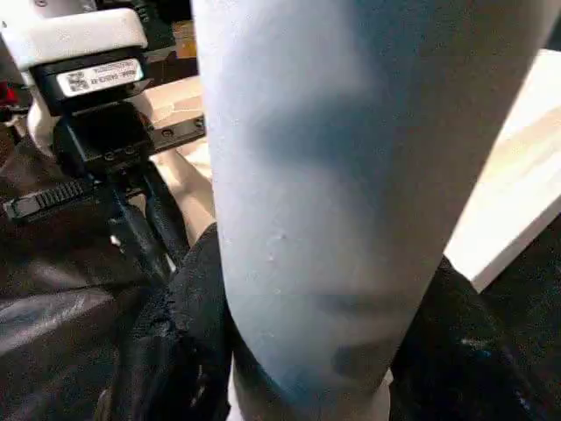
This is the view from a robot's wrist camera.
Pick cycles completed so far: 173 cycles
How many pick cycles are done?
173 cycles are done so far.
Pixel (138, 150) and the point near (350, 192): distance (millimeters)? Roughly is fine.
193 millimetres
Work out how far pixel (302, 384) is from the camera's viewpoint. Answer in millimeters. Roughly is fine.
73 millimetres
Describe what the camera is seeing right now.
A large, smooth whitish tapered object fills the middle of the frame very close up, with dark gripper parts below it, a black-and-white mechanical device at the upper left, and pale and dark surfaces behind.
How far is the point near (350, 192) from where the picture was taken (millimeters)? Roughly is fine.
47 millimetres
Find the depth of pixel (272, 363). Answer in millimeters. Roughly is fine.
71 millimetres
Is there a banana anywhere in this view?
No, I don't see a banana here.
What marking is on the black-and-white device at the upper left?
It has a white label with a square code and small printed text.
